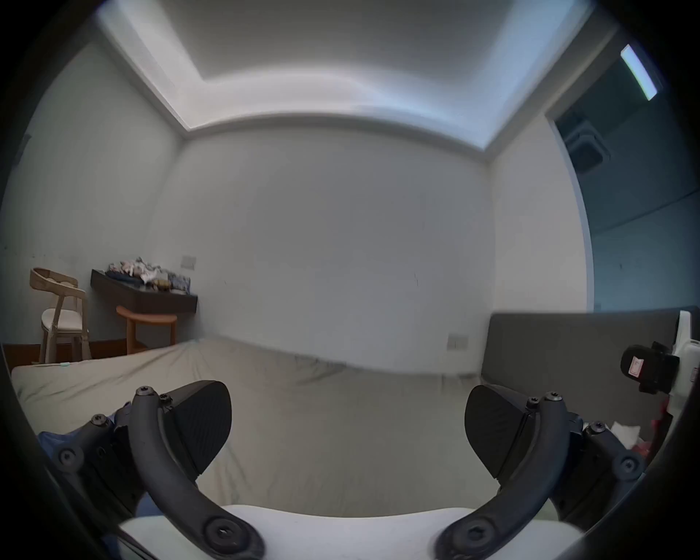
Input: How far is the spot at (323, 235) located from the spot at (409, 356), in m? No need to be exact. Format: JSON
Output: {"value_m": 1.0}
Input: Determine whether the spot at (363, 361) is positioned at a distance of less than 3 m from the camera. Format: JSON
Output: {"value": true}
Input: Check which of the spot at (331, 412) and the spot at (323, 235) is farther from the camera. Format: JSON
Output: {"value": "spot at (323, 235)"}
Input: What is the distance between the camera and the spot at (521, 267), in m? No need to be exact. Format: JSON
Output: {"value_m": 1.1}
Input: How far does the spot at (409, 356) lie from the point of view of this shot, in m? No need to be exact. Format: JSON
Output: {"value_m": 1.3}
Input: Estimate the camera's range to the spot at (395, 168). [m] No need to be exact. Format: JSON
Output: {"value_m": 1.5}
